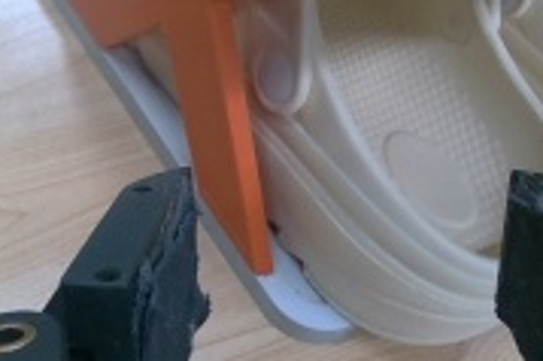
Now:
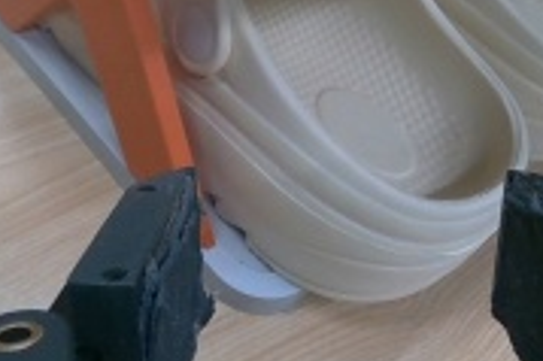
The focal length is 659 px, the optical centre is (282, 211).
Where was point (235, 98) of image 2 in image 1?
[306, 138]
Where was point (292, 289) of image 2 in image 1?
[343, 323]
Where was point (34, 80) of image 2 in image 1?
[118, 95]
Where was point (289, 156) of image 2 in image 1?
[354, 200]
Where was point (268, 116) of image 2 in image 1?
[338, 160]
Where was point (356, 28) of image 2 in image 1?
[430, 73]
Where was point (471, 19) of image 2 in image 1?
out of view
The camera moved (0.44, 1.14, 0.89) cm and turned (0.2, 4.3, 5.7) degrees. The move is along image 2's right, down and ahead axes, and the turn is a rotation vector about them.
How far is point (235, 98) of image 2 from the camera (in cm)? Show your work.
Match in image 1: (306, 138)
Lens distortion: small
With the camera's turn undone = (306, 138) rotated by (-0.2, -4.3, -5.7) degrees = (249, 141)
Shift in y = 141 - 98 = 43 px
Pixels from centre = 141 - 211 = -70 px
Depth = (focal length * move down - pixels from centre * move ahead) / shift = (659 * 1.14 - (-70) * 0.89) / 43 = (751.26 - (-62.3)) / 43 = 813.56 / 43 = 18.9 cm
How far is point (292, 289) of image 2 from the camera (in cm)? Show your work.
Match in image 1: (343, 323)
Lens distortion: small
With the camera's turn undone = (343, 323) rotated by (-0.2, -4.3, -5.7) degrees = (304, 321)
Shift in y = 321 - 289 = 32 px
Pixels from centre = 321 - 211 = 110 px
Depth = (focal length * move down - pixels from centre * move ahead) / shift = (659 * 1.14 - 110 * 0.89) / 32 = (751.26 - 97.9) / 32 = 653.36 / 32 = 20.4 cm
